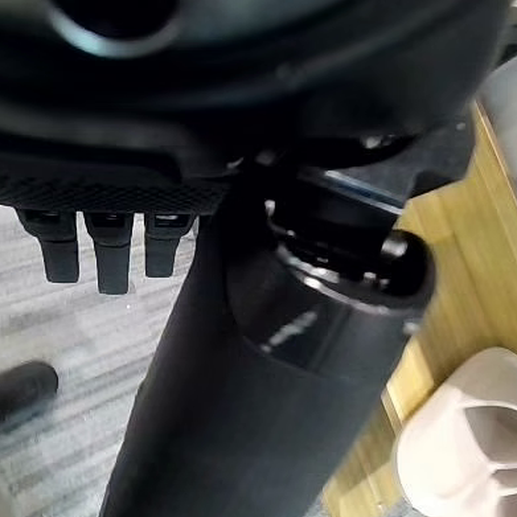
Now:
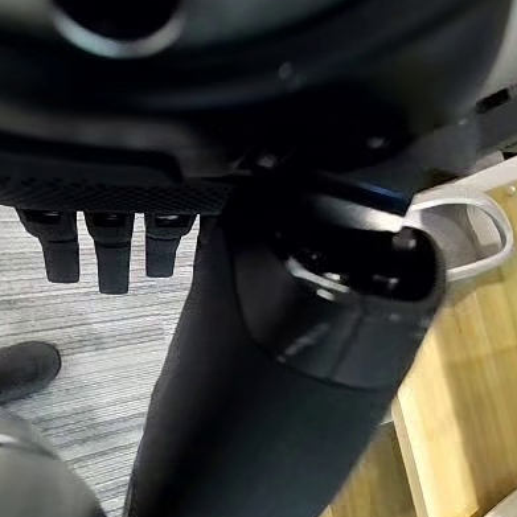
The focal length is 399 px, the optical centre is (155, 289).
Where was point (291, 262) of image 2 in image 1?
on the gripper
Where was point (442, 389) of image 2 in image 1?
hidden
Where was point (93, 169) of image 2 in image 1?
on the gripper
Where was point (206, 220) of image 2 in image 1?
on the gripper
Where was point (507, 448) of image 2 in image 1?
[452, 329]
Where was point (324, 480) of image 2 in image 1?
on the gripper
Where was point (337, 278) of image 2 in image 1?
on the gripper
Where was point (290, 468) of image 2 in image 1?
on the gripper
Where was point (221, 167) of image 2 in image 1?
on the gripper
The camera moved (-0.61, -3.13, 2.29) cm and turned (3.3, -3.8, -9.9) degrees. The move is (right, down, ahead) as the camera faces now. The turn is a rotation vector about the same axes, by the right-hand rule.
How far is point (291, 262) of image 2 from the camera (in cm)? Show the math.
Match in image 1: it moves with the camera, so can't triangulate
Depth ≈ 5.5 cm
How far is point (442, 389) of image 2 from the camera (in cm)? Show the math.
Match in image 1: hidden, so can't triangulate
Depth ≈ 39.0 cm
